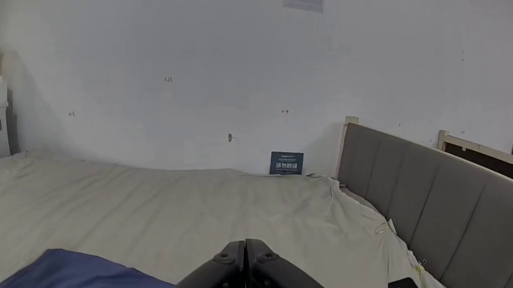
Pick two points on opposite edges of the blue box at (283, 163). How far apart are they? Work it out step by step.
Real size ≈ 17.9 cm
Edge pixels: (270, 163), (302, 163)
Size in pixels = 302 - 270 = 32 px
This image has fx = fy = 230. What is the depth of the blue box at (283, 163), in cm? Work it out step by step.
Depth = focal length · real size / size in pixels = 230 · 17.9 / 32 = 128.7 cm
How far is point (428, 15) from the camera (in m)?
1.03
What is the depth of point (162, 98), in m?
1.10
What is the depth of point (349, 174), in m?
0.98
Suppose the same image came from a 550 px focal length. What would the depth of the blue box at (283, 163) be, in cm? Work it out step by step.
Depth = focal length · real size / size in pixels = 550 · 17.9 / 32 = 307.7 cm
